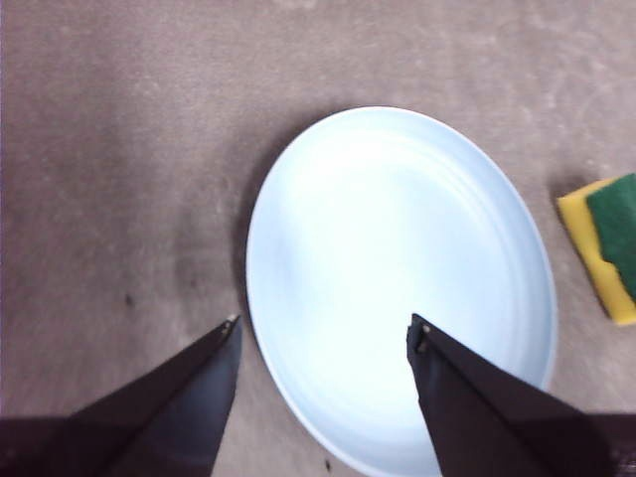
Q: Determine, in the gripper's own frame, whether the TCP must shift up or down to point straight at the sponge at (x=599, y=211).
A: Down
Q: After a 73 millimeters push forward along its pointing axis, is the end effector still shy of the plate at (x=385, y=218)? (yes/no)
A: Yes
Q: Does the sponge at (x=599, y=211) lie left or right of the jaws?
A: Right
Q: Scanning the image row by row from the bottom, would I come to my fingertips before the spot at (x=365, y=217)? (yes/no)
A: Yes
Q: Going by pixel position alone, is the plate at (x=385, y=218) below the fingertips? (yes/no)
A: No
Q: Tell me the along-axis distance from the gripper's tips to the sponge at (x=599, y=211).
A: 21.1 centimeters
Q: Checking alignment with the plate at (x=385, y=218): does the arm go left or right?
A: Right
